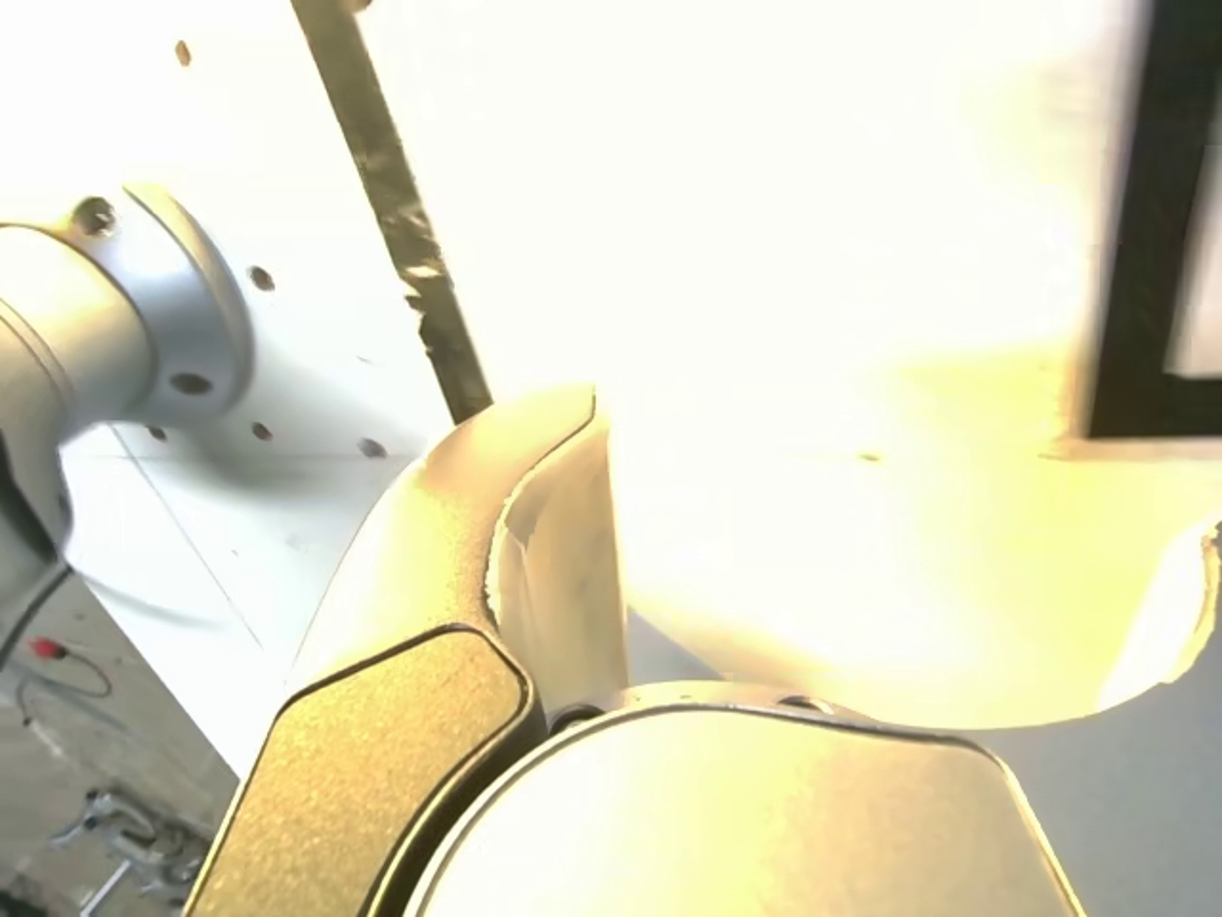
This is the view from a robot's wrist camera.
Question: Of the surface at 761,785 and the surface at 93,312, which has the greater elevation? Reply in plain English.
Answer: The surface at 761,785 is higher.

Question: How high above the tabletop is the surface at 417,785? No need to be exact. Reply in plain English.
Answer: Its height is 162 mm.

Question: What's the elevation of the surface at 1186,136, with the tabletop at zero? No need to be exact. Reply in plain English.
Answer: Its height is 0 mm.

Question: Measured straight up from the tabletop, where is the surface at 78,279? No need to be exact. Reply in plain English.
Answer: It's 31 mm up.

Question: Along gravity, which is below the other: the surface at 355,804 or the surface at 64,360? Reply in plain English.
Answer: The surface at 64,360 is lower.

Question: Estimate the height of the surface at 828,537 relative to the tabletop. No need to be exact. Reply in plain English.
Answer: It's 0 mm up.

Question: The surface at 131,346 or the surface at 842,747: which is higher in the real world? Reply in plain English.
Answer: It's the surface at 842,747.

